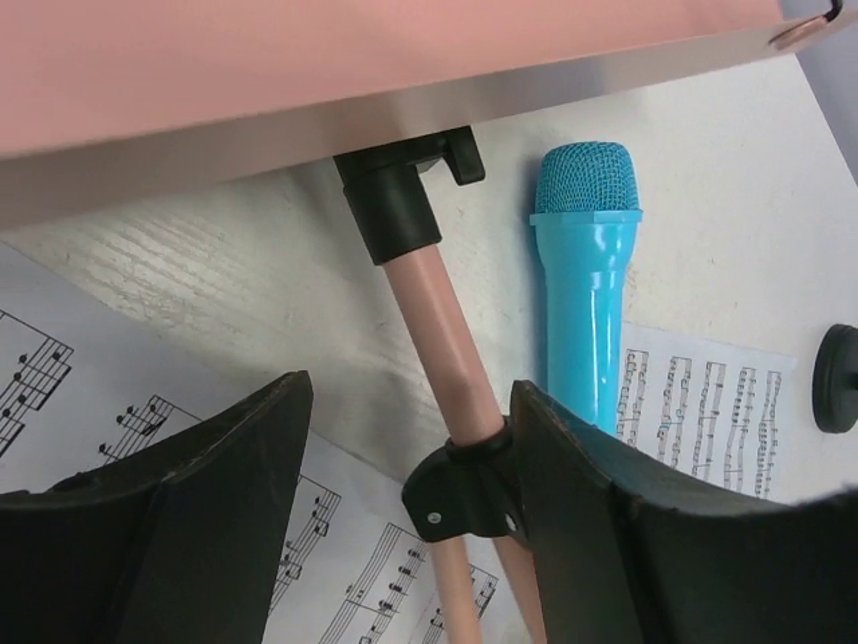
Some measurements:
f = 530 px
### Judging by the camera image, is 'the gripper is not to the right of the blue microphone located at (585, 222)' false or true?
true

### Listing the blue microphone located at (585, 222) and the pink pole located at (424, 294) by position from left to right, someone accidentally reversed the order. Which ended up last, the blue microphone located at (585, 222) or the pink pole located at (424, 294)?
the pink pole

